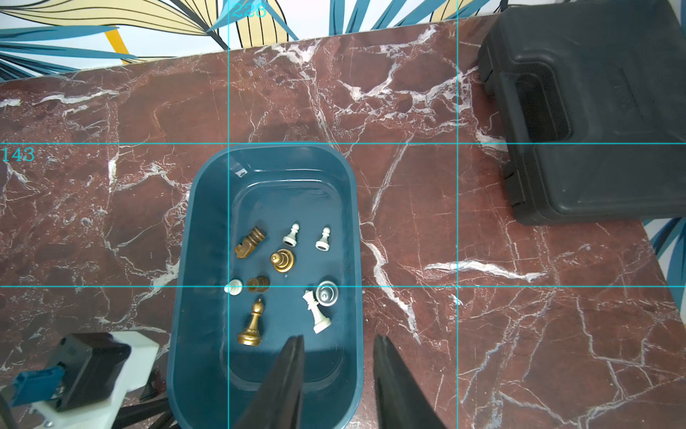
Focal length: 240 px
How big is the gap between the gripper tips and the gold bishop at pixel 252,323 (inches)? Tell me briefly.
About 7.8in.
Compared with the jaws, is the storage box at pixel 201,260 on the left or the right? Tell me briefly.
I'd say left.
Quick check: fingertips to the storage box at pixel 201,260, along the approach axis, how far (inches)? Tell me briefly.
About 5.3in along the axis.
